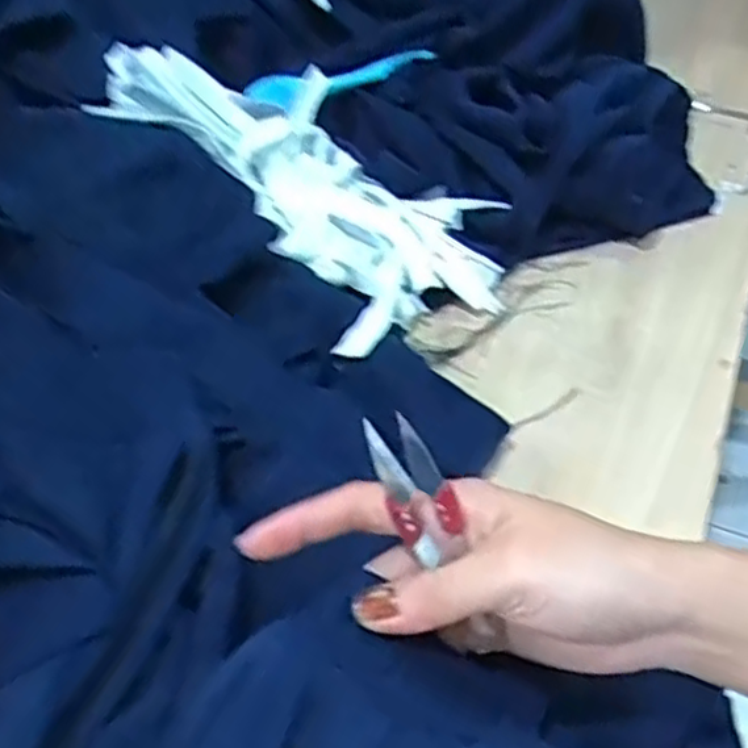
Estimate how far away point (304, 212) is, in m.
0.517
